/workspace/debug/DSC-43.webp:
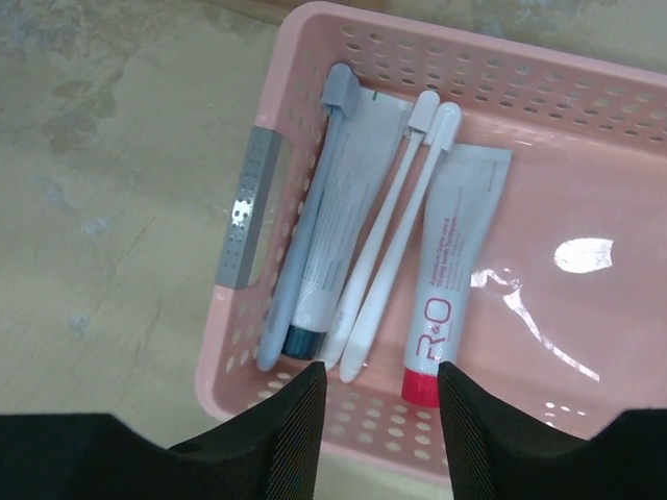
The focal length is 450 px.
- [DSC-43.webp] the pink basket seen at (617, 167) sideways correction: Right: 147 mm
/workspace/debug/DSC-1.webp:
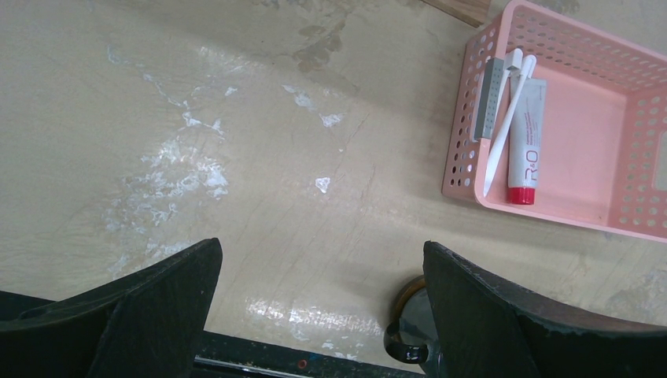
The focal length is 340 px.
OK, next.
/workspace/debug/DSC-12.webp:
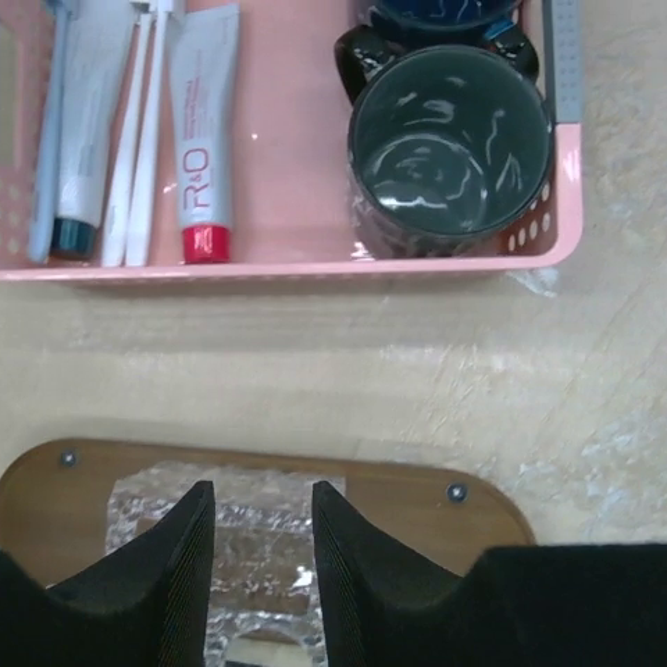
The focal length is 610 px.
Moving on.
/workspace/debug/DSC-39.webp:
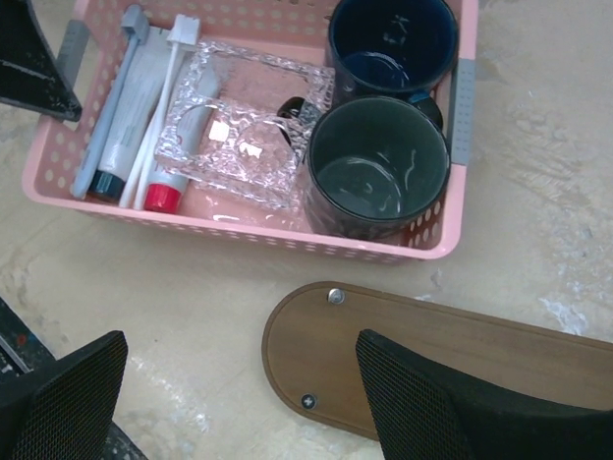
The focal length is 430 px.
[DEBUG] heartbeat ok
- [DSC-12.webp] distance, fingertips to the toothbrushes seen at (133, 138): 285 mm
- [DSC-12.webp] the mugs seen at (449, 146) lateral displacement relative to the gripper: Right: 104 mm
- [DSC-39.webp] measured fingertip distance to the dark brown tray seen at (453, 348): 209 mm
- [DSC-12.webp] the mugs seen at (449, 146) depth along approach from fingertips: 238 mm
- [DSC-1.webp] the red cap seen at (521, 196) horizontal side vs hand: Right
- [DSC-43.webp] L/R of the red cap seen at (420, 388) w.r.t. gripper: Right
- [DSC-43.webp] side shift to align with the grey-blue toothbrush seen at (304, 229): Left: 46 mm
